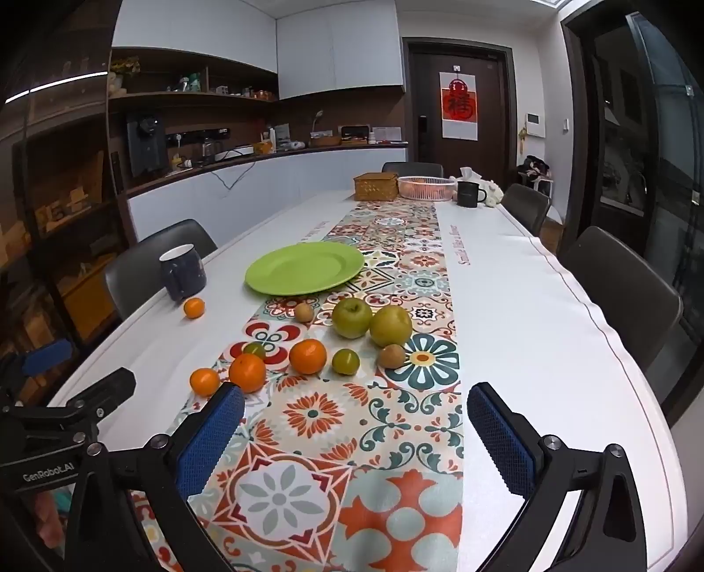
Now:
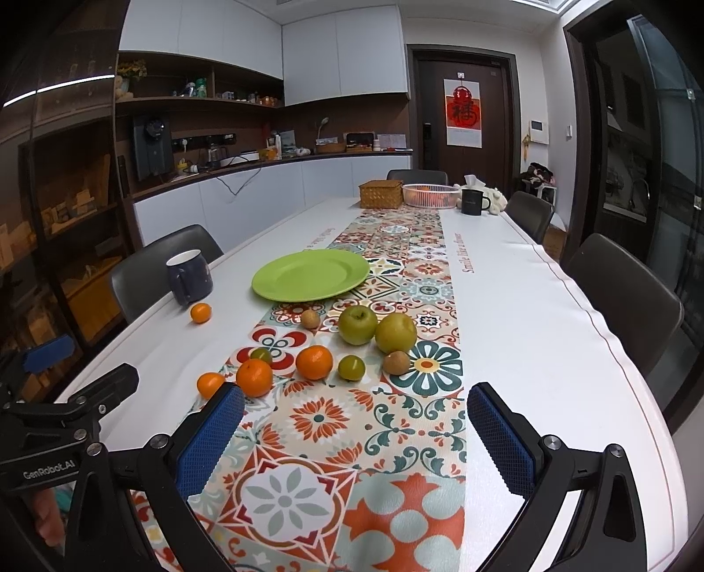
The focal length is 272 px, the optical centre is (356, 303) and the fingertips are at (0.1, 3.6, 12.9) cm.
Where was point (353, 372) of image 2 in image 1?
[347, 365]
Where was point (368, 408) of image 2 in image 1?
[363, 403]
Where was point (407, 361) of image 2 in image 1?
[402, 354]
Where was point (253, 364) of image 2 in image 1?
[246, 359]
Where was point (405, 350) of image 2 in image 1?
[400, 343]
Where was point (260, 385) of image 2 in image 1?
[253, 380]
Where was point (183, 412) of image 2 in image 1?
[177, 410]
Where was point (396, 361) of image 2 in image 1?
[391, 354]
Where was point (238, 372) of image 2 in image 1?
[231, 367]
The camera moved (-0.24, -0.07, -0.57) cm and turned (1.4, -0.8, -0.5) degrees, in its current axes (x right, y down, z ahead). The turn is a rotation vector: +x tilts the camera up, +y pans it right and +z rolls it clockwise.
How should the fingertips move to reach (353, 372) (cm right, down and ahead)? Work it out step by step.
Match in image 1: (347, 365)
Lens distortion: small
Without the rotation = (347, 365) rotated by (-1.4, 0.8, 0.5) degrees = (350, 372)
Parallax in x = 350 - 353 = -3 px, too small to triangulate
Depth by eye ~ 27.8 cm
Right of the camera = (x - centre x) * depth / focal length = (353 - 356) * 27.8 / 272 = -0.3 cm
Down from the camera = (y - centre y) * depth / focal length = (372 - 303) * 27.8 / 272 = 7.1 cm
From the fingertips = (right, down, depth) - fingertips = (-0.3, 7.1, 27.8) - (0.1, 3.6, 12.9) = (-0.4, 3.5, 14.9) cm
Is that point where the fingertips would close? no
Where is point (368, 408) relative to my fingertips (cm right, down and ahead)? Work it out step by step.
Match in image 1: (363, 403)
Lens distortion: small
Without the rotation = (363, 403) rotated by (-1.4, 0.8, 0.5) degrees = (366, 411)
Parallax in y = 411 - 408 = 3 px, too small to triangulate
Depth by eye ~ 25.4 cm
Right of the camera ~ 1.2 cm
Down from the camera ~ 10.4 cm
From the fingertips = (right, down, depth) - fingertips = (1.2, 10.4, 25.4) - (0.1, 3.6, 12.9) = (1.1, 6.8, 12.5) cm
Is that point where the fingertips would close? no
